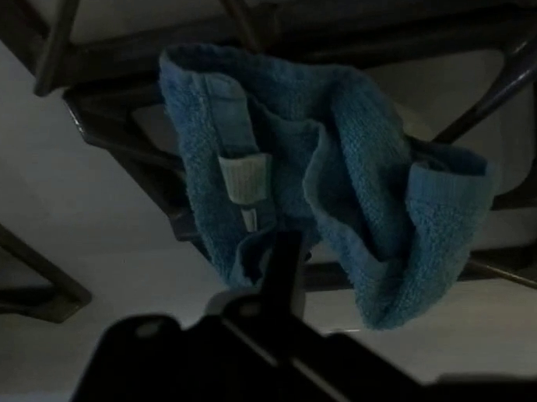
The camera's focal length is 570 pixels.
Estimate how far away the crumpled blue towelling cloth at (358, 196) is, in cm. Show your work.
Actual size ≈ 13.9 cm
Edges: (178, 143), (476, 232)
Size in pixels = √((476 − 178)² + (232 − 143)²) = 311 px
Distance from the camera = focal length × actual size ÷ size in pixels = 570 × 13.9 ÷ 311 = 25.5 cm
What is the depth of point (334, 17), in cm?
25.7
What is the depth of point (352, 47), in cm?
26.2
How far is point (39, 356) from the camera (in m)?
0.54
